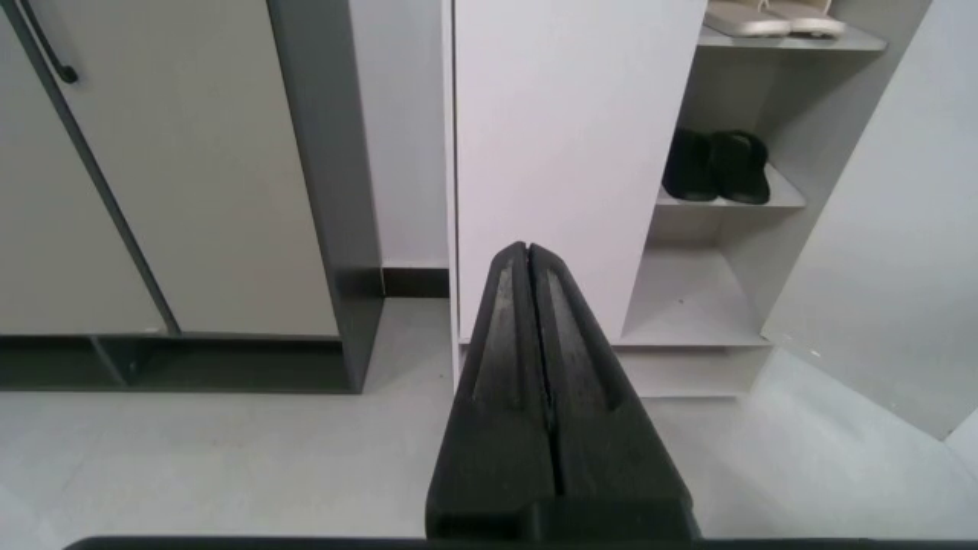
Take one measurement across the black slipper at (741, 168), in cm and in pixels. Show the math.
Real size: about 7.2 cm
Opposite edges: (709, 168), (763, 168)
Apparent size = 763 - 709 = 54 px
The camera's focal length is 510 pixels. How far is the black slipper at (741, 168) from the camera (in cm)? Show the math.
Distance = focal length * real size / apparent size = 510 * 7.2 / 54 = 68.0 cm
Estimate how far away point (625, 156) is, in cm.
56.1
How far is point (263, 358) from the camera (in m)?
0.81
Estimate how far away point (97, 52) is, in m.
0.50
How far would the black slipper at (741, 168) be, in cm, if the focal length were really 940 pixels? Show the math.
Distance = focal length * real size / apparent size = 940 * 7.2 / 54 = 125.3 cm
